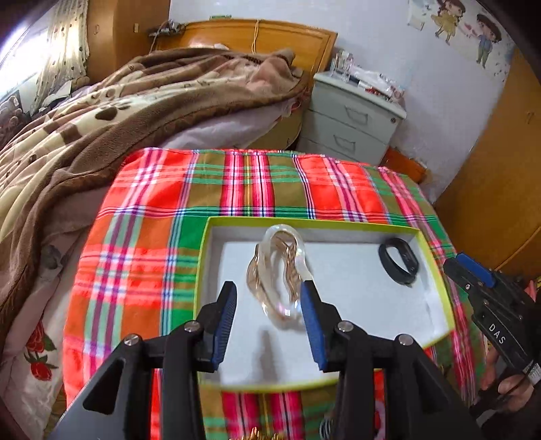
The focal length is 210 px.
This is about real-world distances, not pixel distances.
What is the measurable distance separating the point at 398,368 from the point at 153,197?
27.7 cm

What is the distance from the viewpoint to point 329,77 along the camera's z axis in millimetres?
652

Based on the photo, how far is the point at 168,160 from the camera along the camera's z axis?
0.900 ft

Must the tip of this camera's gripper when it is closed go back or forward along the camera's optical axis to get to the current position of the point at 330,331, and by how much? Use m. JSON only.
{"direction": "back", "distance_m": 0.053}

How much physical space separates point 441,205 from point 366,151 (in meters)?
0.812

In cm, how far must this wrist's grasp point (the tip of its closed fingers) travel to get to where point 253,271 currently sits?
5.9

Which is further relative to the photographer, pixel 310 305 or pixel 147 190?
pixel 147 190

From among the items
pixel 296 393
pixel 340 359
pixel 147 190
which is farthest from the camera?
pixel 147 190

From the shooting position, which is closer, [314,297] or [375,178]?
[314,297]

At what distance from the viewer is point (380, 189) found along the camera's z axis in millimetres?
322

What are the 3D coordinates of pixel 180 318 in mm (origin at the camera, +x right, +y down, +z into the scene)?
(-77, 76, 163)

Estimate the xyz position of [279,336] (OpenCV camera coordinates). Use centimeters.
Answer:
(1.1, 9.1, 16.7)

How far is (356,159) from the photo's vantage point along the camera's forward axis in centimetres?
83.1

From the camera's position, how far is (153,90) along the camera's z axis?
0.589 meters

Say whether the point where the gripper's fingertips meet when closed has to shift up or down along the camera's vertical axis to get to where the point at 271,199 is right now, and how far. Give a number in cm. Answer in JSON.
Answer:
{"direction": "up", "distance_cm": 7.6}

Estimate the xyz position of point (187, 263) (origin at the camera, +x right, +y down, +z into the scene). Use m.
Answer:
(-0.081, 0.030, 0.197)

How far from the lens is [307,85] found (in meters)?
0.684

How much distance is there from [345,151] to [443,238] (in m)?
0.657

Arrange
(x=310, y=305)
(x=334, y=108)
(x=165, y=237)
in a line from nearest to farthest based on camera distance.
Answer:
(x=310, y=305), (x=165, y=237), (x=334, y=108)

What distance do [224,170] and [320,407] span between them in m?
0.305

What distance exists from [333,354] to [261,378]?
0.110 metres

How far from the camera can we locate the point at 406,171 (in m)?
0.935

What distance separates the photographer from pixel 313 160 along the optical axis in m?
0.323

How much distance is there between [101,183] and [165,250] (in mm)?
225

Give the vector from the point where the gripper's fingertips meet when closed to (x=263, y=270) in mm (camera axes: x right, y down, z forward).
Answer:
(-3, -5, 30)

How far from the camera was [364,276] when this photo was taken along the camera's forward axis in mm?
217

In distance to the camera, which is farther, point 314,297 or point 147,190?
point 147,190
